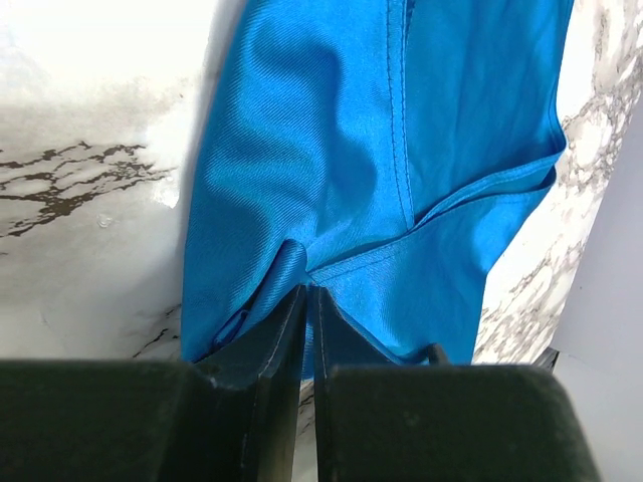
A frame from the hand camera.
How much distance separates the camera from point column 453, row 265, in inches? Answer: 9.6 inches
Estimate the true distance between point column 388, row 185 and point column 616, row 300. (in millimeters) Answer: 545 millimeters
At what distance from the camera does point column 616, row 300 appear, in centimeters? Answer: 54.5 centimeters
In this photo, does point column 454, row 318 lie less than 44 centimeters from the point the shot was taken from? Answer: yes
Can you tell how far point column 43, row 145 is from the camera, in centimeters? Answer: 8.5 centimeters
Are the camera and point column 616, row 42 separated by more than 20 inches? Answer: no
